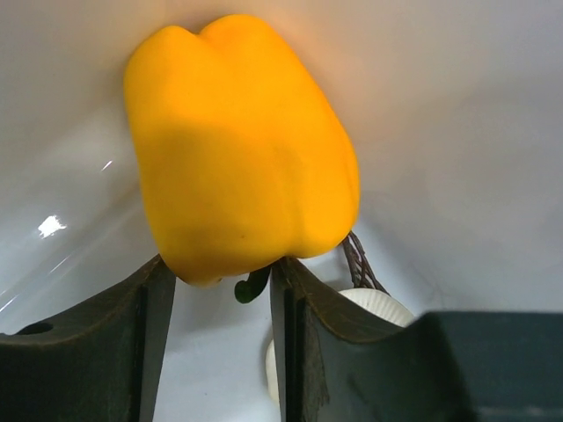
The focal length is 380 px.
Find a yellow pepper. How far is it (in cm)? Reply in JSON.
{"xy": [249, 173], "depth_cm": 11.2}
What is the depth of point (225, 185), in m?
0.11
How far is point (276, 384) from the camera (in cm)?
18.2
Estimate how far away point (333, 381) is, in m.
0.06
